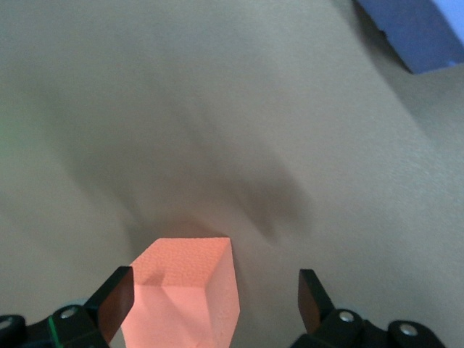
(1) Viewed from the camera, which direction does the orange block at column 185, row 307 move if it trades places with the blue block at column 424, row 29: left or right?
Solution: right
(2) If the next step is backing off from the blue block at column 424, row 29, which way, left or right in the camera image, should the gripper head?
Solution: left
